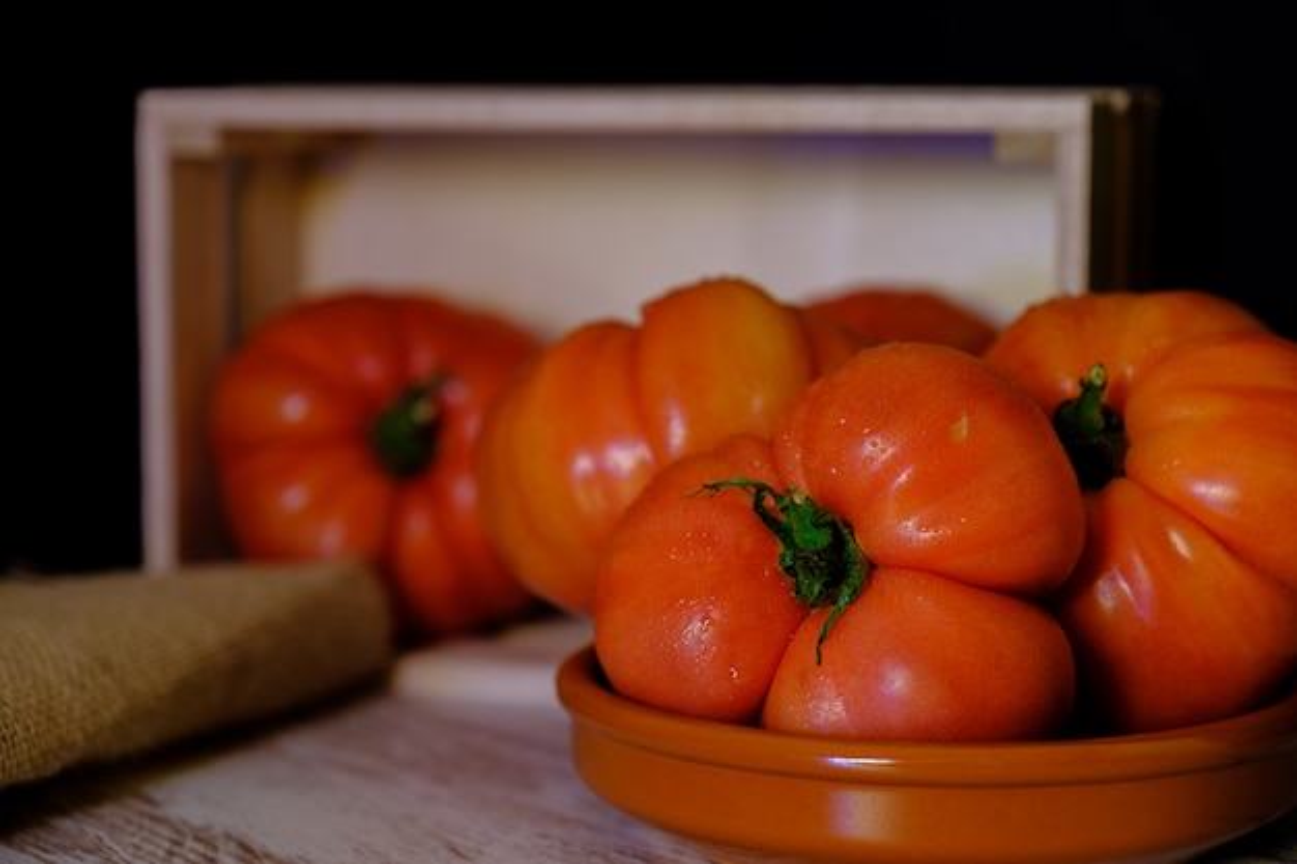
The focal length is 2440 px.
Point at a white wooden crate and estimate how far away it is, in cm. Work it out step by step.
Position in the image: (593, 212)
Edges: (146, 262), (1140, 154)
Apparent span = √((1140 - 146)² + (262 - 154)²) = 1000 px
Actual span ≈ 33.2 cm
Distance from the camera = focal length · actual span / apparent span = 2440 · 33.2 / 1000 = 81.0 cm
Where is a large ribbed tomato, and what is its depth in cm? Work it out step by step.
Position in the image: (856, 562)
Edges: (595, 628), (1080, 508)
Apparent span = √((1080 - 595)² + (628 - 508)²) = 500 px
Actual span ≈ 10.0 cm
Distance from the camera = focal length · actual span / apparent span = 2440 · 10.0 / 500 = 48.8 cm
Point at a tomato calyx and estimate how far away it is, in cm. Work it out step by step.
Position in the image: (809, 548)
Edges: (740, 477), (850, 603)
Apparent span = √((850 - 740)² + (603 - 477)²) = 167 px
Actual span ≈ 3.4 cm
Distance from the camera = focal length · actual span / apparent span = 2440 · 3.4 / 167 = 49.7 cm
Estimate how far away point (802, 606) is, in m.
0.495
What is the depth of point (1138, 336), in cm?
54.4
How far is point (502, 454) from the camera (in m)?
0.631
